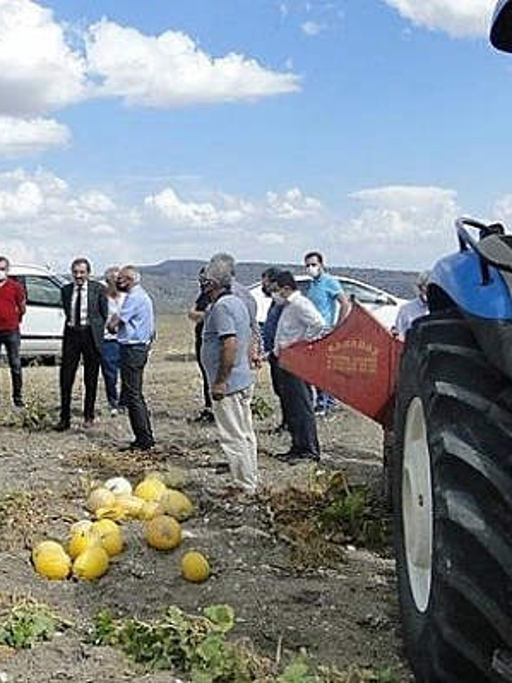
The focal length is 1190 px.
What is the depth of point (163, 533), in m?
6.863
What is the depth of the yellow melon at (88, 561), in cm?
657.8
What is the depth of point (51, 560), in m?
6.605
